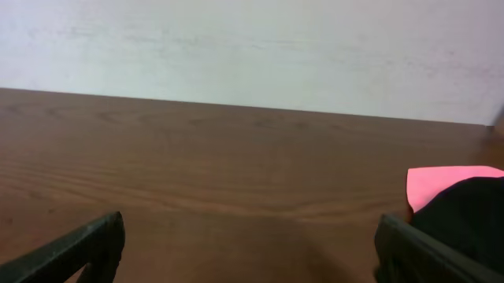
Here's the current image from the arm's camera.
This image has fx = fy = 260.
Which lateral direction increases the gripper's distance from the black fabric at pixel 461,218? left
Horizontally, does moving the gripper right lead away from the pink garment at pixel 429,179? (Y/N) N.
